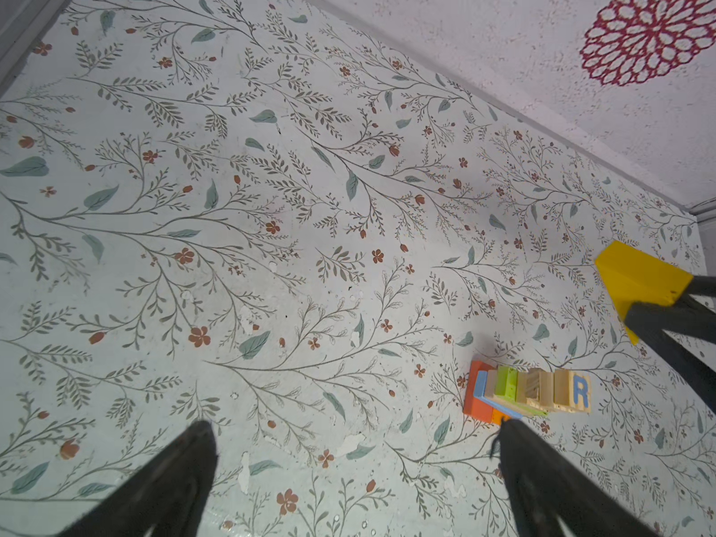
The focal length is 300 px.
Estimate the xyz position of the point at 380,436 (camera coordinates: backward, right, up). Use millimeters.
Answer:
(-321, 23, -167)

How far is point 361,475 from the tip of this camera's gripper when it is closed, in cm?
25.6

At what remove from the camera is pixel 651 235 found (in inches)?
22.85

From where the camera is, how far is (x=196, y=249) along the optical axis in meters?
0.31

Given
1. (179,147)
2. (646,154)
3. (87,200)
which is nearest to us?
(87,200)

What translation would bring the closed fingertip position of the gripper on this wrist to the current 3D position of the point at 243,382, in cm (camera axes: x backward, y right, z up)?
(-19.7, -11.0, -5.2)

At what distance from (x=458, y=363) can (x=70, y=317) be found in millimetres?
392

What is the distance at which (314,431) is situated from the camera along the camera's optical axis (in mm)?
302

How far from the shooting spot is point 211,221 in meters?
0.32

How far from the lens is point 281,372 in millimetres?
305

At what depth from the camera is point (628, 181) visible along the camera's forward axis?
600 mm

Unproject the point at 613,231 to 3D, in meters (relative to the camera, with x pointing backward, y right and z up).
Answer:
(-0.545, 0.468, 0.064)

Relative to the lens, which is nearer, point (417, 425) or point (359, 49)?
point (417, 425)

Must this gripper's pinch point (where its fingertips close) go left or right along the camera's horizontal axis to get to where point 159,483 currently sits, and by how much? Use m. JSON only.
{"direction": "left", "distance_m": 0.046}

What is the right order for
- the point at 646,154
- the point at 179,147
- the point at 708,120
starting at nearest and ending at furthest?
the point at 179,147
the point at 708,120
the point at 646,154

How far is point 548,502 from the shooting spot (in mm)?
73

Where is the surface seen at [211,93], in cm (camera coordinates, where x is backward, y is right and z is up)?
(-35.4, -17.1, 19.2)

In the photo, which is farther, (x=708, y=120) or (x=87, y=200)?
(x=708, y=120)

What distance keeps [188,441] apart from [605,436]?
1.795 ft

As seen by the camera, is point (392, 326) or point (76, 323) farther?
point (392, 326)

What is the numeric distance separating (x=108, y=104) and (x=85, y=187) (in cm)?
9.0

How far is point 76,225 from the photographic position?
0.28 metres

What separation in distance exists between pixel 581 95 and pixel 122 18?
68.9 centimetres

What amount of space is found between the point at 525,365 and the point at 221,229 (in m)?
0.41

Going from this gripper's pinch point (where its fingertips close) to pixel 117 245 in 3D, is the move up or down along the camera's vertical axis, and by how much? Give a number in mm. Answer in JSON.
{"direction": "up", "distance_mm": 70}

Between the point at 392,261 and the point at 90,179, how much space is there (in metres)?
0.32

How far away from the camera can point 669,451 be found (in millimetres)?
454
